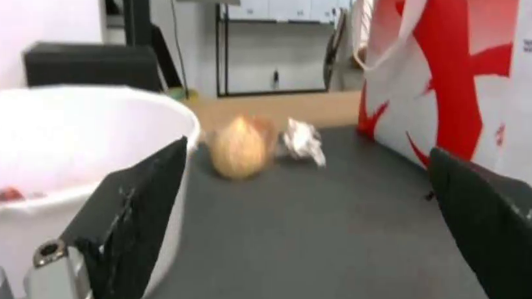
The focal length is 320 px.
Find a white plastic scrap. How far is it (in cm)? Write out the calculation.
Pixel: (300, 138)
Edge pixels: (283, 134), (321, 147)
Span in the image = sqrt((321 - 283)^2 + (147 - 134)^2) = 40 px
True span: about 5.9 cm
Distance = focal length * true span / span in the image = 320 * 5.9 / 40 = 47.2 cm
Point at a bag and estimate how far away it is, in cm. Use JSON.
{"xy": [478, 67], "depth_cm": 37.3}
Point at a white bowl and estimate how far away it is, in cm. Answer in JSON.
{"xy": [51, 141], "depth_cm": 32.9}
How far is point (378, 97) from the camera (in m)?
0.529
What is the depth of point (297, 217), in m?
0.362
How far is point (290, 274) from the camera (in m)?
0.287
